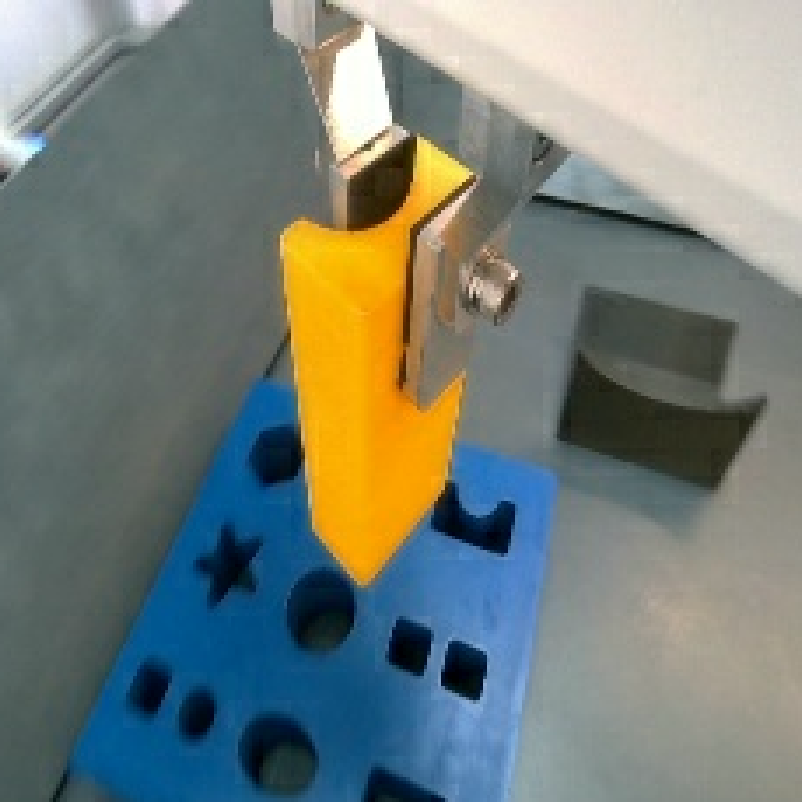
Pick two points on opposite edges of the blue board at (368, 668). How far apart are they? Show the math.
Actual size ≈ 22.6 cm
Endpoints: (149, 599), (520, 716)
Apparent size = √((520 - 149)² + (716 - 599)²) = 389 px
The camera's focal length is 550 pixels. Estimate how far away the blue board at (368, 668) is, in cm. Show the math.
Distance = focal length × actual size / apparent size = 550 × 22.6 / 389 = 32.0 cm
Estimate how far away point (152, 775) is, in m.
0.294
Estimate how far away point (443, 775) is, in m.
0.284
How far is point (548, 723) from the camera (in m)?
0.339
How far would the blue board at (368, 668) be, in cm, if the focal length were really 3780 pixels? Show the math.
Distance = focal length × actual size / apparent size = 3780 × 22.6 / 389 = 219.6 cm
